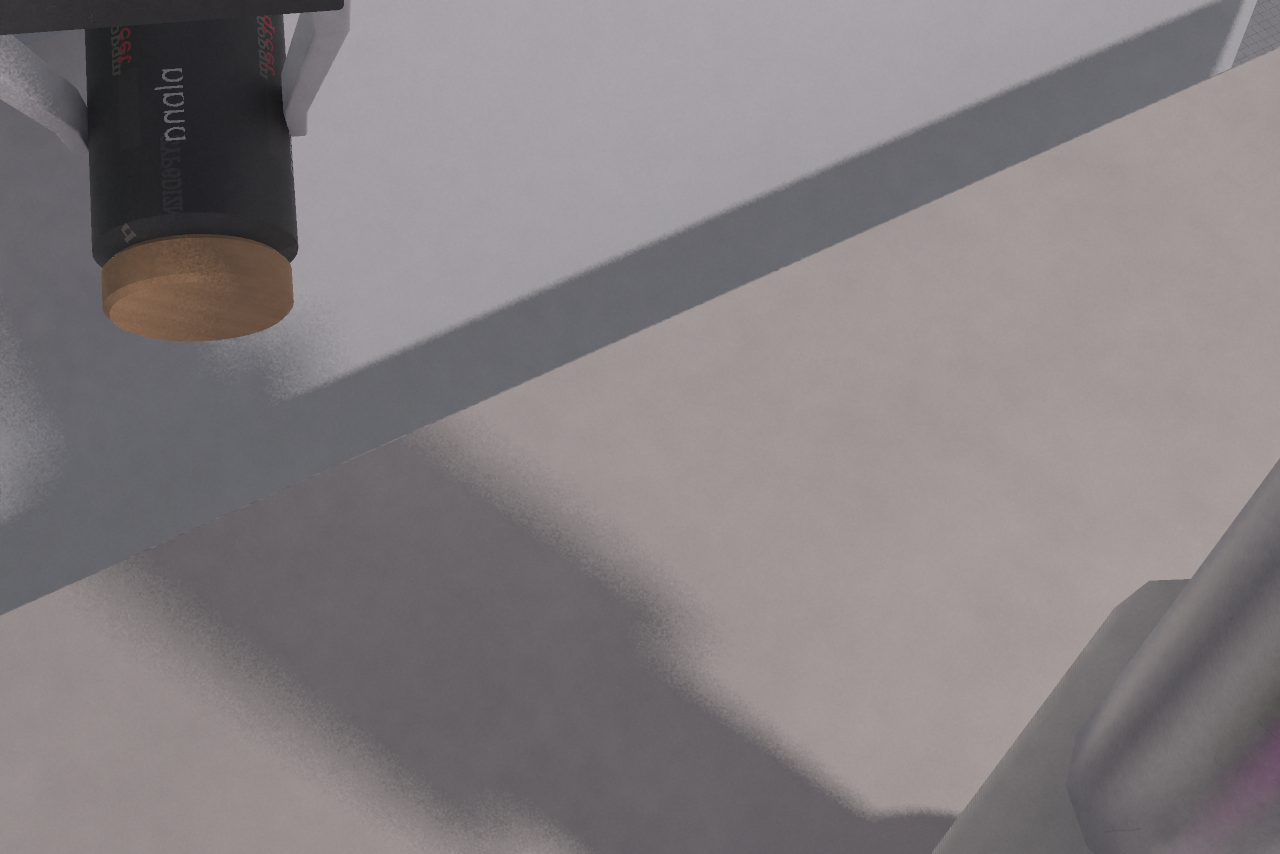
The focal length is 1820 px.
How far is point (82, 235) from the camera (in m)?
0.716
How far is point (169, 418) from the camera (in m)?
0.829
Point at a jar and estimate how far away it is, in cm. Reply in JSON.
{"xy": [191, 177], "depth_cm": 53.6}
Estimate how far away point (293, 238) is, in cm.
56.0
